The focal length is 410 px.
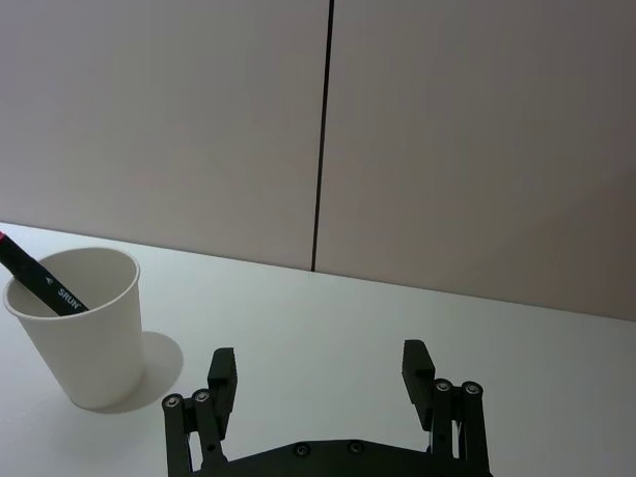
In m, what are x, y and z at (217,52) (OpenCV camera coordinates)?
(-0.110, -0.203, 0.439)

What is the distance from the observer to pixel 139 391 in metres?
0.378

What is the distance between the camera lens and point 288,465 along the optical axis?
0.344 feet

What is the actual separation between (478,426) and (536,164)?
390 mm

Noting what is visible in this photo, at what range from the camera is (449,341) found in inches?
18.49

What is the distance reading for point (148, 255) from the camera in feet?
1.853

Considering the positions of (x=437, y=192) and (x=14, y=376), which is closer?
(x=14, y=376)

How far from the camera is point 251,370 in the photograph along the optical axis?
41.1 cm

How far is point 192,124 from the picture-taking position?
0.486 meters

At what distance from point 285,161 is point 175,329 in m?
0.231

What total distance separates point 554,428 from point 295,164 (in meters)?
0.384

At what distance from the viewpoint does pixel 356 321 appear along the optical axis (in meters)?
0.486

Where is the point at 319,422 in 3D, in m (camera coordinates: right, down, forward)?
(0.001, 0.167, 0.368)

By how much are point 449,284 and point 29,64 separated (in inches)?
23.07

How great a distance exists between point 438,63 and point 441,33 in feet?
0.091

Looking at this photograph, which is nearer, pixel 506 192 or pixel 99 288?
pixel 99 288

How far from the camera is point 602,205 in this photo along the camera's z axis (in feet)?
1.489

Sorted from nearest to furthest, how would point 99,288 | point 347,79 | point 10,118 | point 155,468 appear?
point 155,468, point 99,288, point 347,79, point 10,118

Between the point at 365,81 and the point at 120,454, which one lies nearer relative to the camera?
the point at 120,454

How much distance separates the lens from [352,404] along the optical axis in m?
0.388

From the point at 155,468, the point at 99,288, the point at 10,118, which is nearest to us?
the point at 155,468

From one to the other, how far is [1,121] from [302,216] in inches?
16.19

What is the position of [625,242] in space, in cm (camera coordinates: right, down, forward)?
(35.5, 0.4, 47.0)
